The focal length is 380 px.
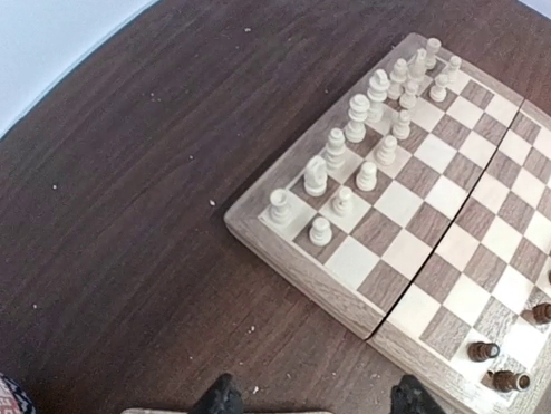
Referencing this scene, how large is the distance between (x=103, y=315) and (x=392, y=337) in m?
0.23

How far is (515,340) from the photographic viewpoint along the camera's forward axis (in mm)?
231

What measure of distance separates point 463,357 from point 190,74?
1.241 feet

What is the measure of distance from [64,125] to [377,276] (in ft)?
1.21

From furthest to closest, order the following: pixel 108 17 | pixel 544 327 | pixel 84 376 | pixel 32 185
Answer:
pixel 108 17
pixel 32 185
pixel 84 376
pixel 544 327

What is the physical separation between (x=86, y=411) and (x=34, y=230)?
0.18 metres

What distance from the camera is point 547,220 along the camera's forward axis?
0.27 meters

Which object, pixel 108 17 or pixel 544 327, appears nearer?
pixel 544 327

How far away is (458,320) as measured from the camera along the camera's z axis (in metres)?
0.24

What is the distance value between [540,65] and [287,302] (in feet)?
1.38

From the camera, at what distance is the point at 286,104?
1.190 ft

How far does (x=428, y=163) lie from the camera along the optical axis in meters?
0.30

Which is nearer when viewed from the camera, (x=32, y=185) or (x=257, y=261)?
(x=257, y=261)

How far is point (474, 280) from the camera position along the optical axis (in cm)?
25.3

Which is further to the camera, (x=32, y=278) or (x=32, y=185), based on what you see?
(x=32, y=185)

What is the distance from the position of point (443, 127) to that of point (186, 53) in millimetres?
295

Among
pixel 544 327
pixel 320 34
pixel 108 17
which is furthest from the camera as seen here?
pixel 108 17

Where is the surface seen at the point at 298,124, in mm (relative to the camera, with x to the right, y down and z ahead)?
(21, -79, 352)

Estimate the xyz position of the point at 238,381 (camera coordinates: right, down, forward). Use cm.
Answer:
(-3.0, 13.2, 26.5)

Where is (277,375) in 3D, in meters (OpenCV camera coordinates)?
(-0.001, 0.127, 0.265)

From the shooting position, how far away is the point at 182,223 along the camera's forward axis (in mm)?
321

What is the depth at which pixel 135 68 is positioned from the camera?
0.41m

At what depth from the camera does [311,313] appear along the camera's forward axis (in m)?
0.28
